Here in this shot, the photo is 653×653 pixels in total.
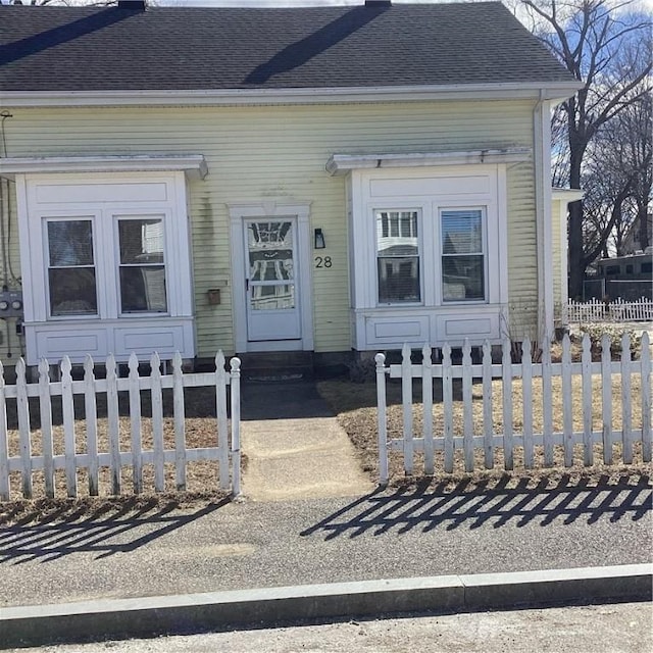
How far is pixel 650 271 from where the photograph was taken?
36.1m

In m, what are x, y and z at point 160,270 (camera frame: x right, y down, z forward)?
(-2.57, -0.86, 10.55)

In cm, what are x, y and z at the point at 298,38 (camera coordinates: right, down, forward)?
(-53, -549, 1296)

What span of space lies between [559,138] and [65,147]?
34997mm

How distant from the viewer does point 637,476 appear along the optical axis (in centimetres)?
525

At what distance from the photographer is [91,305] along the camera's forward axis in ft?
34.3

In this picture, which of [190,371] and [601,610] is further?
[190,371]

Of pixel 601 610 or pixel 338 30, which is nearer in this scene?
pixel 601 610

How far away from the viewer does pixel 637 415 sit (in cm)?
724

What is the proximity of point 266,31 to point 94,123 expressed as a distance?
4217 mm

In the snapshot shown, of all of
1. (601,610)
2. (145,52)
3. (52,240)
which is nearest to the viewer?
(601,610)

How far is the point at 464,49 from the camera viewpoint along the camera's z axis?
12.5 meters

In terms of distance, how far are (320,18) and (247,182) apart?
190 inches

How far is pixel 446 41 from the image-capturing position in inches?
506

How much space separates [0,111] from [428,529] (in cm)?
985

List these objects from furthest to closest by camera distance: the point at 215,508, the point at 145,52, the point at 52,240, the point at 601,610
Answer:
the point at 145,52 > the point at 52,240 > the point at 215,508 > the point at 601,610

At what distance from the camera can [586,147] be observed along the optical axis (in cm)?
3953

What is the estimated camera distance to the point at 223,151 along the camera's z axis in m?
11.2

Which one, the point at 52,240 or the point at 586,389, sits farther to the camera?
the point at 52,240

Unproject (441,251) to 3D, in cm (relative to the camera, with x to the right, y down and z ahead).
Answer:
(183, -120, 1086)

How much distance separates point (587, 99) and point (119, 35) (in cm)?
3313

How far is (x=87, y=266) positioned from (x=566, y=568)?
8.56 meters

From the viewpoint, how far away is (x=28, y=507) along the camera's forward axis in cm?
484
